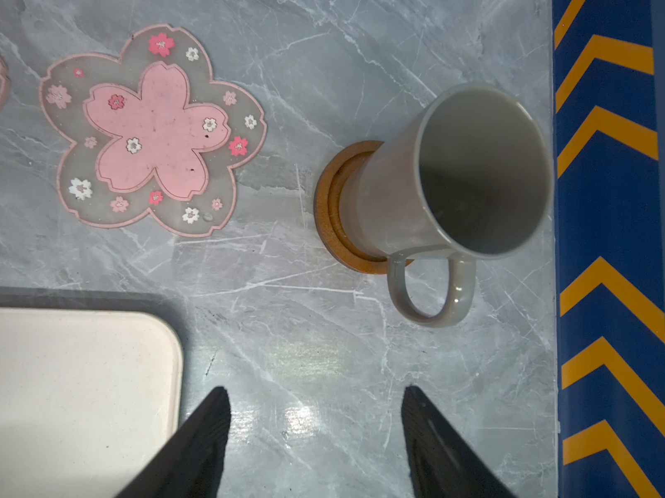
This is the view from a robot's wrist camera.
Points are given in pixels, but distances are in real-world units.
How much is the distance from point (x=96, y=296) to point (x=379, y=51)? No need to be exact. ~30 cm
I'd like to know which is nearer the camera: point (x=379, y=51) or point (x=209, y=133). point (x=209, y=133)
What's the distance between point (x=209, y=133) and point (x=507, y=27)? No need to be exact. ~33 cm
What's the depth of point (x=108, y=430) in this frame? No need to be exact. ~19 cm
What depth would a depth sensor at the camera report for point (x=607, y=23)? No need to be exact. ~34 cm
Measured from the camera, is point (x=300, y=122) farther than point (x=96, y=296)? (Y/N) Y
